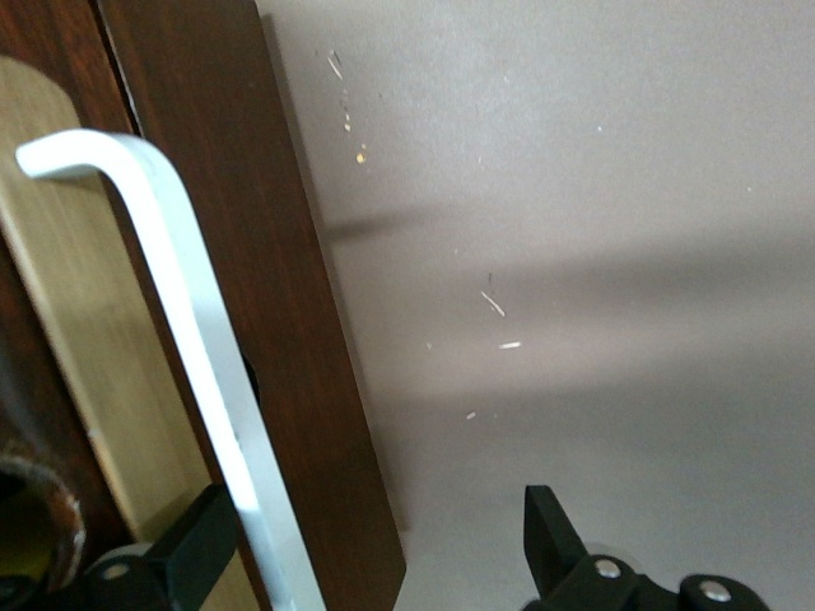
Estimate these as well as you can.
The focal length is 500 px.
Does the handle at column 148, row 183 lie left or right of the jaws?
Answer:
Left.
